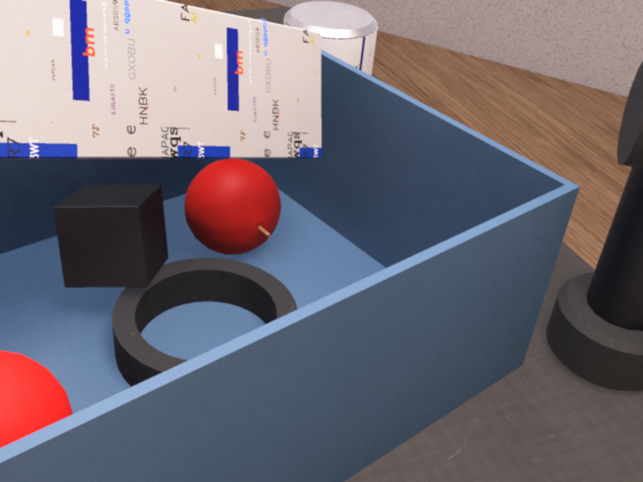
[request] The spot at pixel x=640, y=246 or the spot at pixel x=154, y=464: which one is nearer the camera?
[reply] spot at pixel x=154, y=464
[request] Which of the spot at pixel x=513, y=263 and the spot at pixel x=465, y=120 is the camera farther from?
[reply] spot at pixel x=465, y=120
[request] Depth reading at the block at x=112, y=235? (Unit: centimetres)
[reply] 41.3
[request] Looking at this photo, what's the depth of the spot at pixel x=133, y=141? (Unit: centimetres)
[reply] 34.4
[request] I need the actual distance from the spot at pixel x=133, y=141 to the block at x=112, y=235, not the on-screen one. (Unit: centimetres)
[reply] 8.5
